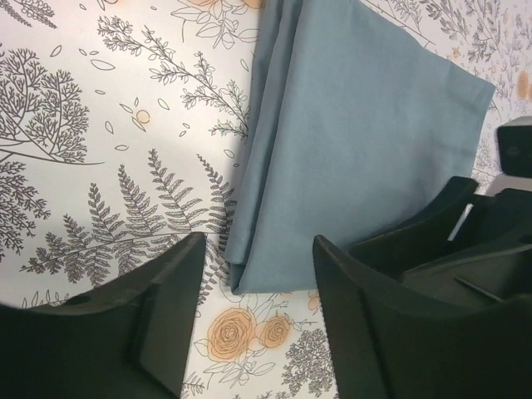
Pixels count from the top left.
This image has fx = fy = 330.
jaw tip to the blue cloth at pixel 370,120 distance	15.9 centimeters.
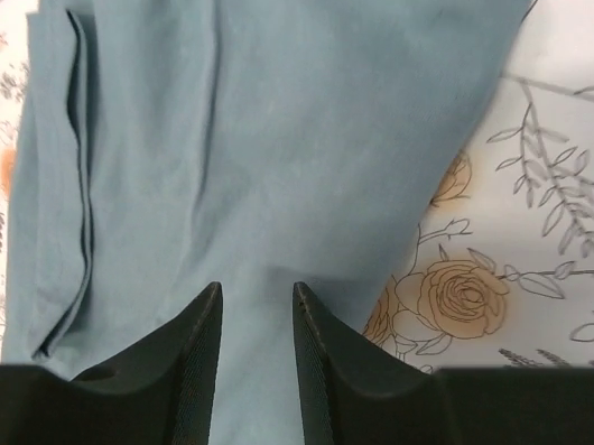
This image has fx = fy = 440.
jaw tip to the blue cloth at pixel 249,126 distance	6.9 centimeters.
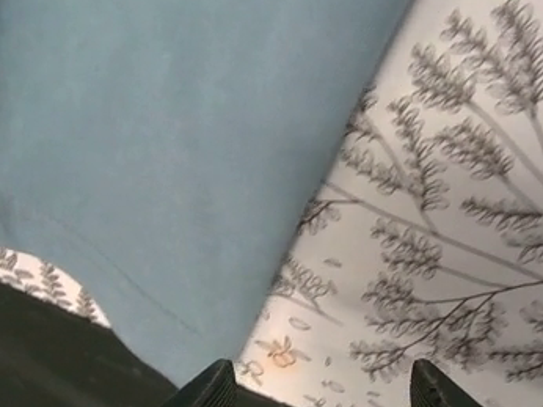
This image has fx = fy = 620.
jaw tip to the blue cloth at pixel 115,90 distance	9.9 centimeters.
